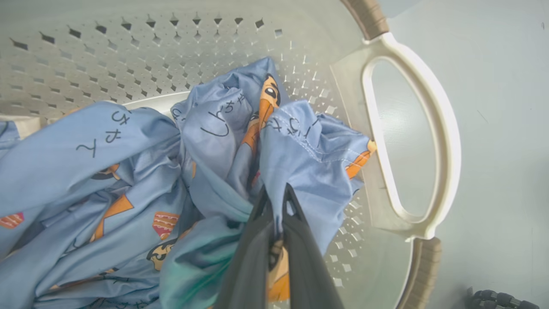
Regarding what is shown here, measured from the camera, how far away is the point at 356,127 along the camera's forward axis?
0.466ft

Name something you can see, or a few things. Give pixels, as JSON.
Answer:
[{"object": "basket", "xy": [129, 51]}, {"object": "clothes", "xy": [300, 145]}]

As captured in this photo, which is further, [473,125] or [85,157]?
[473,125]

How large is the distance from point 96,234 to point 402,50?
0.665 ft

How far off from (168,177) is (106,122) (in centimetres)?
4.8

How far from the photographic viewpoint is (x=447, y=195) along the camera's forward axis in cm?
10.5

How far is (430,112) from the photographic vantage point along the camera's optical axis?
10.0 cm

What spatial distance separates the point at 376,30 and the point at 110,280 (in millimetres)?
230

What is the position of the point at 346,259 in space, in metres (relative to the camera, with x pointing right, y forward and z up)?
(0.056, 0.164, -0.088)

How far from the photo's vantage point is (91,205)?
0.13 m

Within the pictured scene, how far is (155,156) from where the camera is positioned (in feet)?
0.46

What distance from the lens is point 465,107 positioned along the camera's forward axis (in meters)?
0.34

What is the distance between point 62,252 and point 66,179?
4.4 centimetres

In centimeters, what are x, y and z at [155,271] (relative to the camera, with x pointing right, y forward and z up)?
(-8.8, 15.0, -9.0)

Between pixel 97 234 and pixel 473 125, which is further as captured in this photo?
pixel 473 125

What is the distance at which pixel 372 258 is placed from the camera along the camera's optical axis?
0.484ft

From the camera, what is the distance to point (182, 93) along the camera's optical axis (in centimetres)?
18.7

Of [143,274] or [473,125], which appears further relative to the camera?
[473,125]
